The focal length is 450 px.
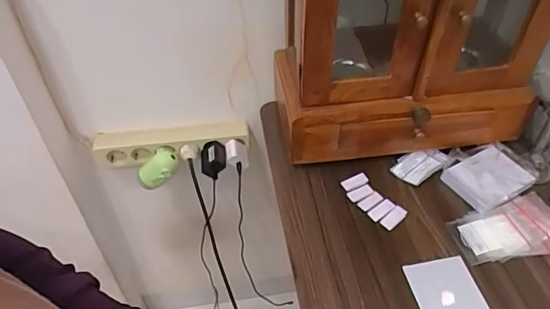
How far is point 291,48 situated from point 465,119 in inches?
11.58

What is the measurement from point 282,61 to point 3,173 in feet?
1.661

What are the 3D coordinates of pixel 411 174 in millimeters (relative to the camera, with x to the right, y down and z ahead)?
(217, 32, 709)

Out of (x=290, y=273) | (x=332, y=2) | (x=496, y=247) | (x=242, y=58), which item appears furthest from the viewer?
(x=290, y=273)

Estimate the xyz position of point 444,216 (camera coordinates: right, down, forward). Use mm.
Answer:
(248, 90, 651)

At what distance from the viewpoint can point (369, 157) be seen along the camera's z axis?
72.5 cm

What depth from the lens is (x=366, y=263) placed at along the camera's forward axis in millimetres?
595

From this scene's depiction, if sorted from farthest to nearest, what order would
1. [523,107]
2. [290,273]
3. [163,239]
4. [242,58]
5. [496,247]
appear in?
[290,273] → [163,239] → [242,58] → [523,107] → [496,247]

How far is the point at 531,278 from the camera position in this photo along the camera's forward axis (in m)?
0.585

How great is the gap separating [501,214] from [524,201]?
0.038 m

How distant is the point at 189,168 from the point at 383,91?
405 mm

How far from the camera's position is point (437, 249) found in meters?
0.614

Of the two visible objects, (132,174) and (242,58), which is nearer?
(242,58)

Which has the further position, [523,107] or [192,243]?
[192,243]

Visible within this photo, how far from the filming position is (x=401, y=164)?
2.364 ft

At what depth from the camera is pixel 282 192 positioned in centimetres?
69.4

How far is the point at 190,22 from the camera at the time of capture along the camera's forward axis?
620 mm

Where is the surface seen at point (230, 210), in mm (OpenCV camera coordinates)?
(-103, 131, 1030)

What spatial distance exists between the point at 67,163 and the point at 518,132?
2.622 ft

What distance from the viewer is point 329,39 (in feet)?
1.939

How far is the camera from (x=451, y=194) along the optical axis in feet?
2.239

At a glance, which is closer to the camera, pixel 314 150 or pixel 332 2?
pixel 332 2

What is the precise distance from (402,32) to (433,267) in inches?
12.35
